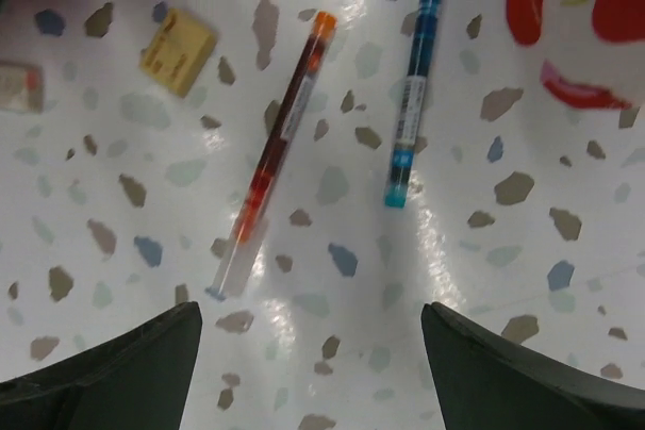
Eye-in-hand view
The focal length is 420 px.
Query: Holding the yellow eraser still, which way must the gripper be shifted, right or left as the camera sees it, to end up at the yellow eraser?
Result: Left
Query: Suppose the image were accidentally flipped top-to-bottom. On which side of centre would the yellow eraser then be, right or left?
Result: Left
